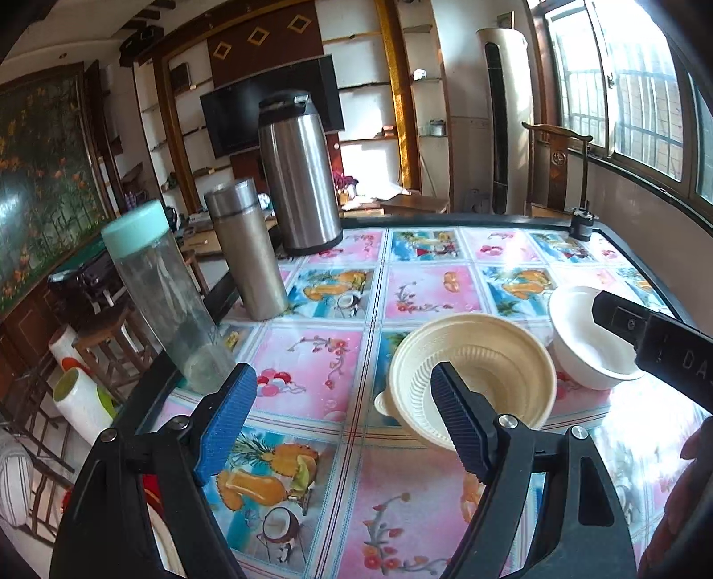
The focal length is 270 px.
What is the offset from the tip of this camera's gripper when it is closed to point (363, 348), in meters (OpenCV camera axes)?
(0.024, 0.030, 0.175)

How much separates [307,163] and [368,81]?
6.520 feet

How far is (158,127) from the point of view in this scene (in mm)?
2037

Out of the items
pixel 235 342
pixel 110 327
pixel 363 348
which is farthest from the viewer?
pixel 110 327

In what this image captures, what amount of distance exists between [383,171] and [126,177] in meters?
3.008

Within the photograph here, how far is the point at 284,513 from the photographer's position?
0.534ft

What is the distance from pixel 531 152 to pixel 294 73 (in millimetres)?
1830

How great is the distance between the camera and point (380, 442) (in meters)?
0.209

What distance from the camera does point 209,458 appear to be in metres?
0.063

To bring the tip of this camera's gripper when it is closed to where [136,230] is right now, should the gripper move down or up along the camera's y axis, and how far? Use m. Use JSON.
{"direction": "up", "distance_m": 0.084}

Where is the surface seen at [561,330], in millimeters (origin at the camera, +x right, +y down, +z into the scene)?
(206, 36, 196)

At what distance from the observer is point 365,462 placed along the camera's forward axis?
0.196 metres

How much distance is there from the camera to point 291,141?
1.352ft

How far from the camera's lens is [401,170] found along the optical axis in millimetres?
2116

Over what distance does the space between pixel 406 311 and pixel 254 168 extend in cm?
249.1

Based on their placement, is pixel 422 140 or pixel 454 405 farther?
pixel 422 140

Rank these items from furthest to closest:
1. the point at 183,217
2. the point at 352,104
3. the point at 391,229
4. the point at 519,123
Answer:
the point at 183,217 > the point at 352,104 > the point at 519,123 > the point at 391,229

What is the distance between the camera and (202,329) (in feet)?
0.817

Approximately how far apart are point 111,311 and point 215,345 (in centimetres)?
145.1

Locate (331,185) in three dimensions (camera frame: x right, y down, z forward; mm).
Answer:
(-20, -201, 496)

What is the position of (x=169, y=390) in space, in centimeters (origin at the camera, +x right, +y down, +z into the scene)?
(-21.7, 12.3, 27.9)

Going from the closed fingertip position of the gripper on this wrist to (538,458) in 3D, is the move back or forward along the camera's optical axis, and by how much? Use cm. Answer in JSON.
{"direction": "back", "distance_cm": 7.6}

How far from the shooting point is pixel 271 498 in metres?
0.174

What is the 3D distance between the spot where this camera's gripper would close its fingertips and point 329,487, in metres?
0.134

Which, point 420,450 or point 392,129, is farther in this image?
point 392,129

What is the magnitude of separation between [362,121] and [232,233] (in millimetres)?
2162

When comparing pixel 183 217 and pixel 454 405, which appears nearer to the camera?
pixel 454 405
